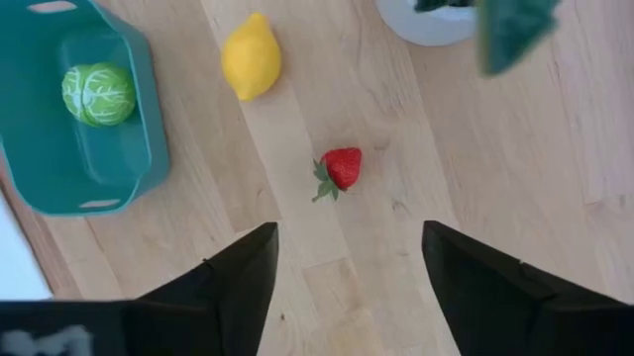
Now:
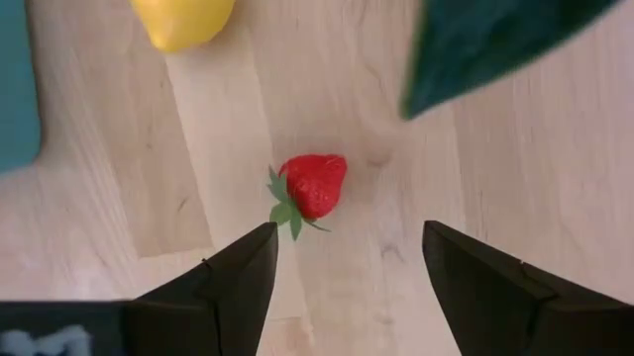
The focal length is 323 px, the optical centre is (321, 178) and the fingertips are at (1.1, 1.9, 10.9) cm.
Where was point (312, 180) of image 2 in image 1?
[341, 164]
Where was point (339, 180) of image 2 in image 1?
[358, 162]
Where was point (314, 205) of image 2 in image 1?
[344, 179]
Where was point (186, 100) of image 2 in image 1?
[255, 126]
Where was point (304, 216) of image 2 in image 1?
[339, 187]
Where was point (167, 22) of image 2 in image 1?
[246, 83]
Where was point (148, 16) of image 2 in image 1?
[235, 82]
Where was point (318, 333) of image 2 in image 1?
[358, 268]
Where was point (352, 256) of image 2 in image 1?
[373, 210]
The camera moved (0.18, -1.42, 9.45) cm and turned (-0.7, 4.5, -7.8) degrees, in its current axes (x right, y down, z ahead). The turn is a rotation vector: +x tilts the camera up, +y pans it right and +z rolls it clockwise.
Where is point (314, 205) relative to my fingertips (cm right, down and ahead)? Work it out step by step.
Same point in image 1: (344, 179)
Lens distortion: small
Corrected for the turn = (344, 179) rotated by (0.7, -4.5, 7.8) degrees = (319, 176)
Shift in y = 176 - 205 = -29 px
Pixels from centre = 176 - 178 = -2 px
Depth = (focal length * move down - pixels from centre * move ahead) / shift = (323 * (-1.42) - (-2) * 9.45) / (-29) = (-458.66 - (-18.9)) / (-29) = -439.76 / (-29) = 15.2 cm
Right of the camera = (x - centre x) * depth / focal length = (314 - 321) * 15.2 / 323 = -0.3 cm
Down from the camera = (y - centre y) * depth / focal length = (205 - 178) * 15.2 / 323 = 1.3 cm
From the fingertips = (right, down, depth) - fingertips = (-0.3, 1.3, 15.2) - (1.1, 1.9, 10.9) = (-1.4, -0.6, 4.3) cm
Between the fingers? no
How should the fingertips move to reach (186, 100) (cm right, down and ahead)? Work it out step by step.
Same point in image 1: (255, 126)
Lens distortion: small
Corrected for the turn = (255, 126) rotated by (0.7, -4.5, 7.8) degrees = (236, 111)
Shift in x = 236 - 186 = 50 px
Pixels from centre = 236 - 321 = -85 px
Depth = (focal length * move right - pixels from centre * move ahead) / shift = (323 * 0.18 - (-85) * 9.45) / 50 = (58.14 - (-803.25)) / 50 = 861.39 / 50 = 17.2 cm
Right of the camera = (x - centre x) * depth / focal length = (186 - 321) * 17.2 / 323 = -7.2 cm
Down from the camera = (y - centre y) * depth / focal length = (100 - 178) * 17.2 / 323 = -4.2 cm
From the fingertips = (right, down, depth) - fingertips = (-7.2, -4.2, 17.2) - (1.1, 1.9, 10.9) = (-8.3, -6.1, 6.3) cm
Between the fingers? no
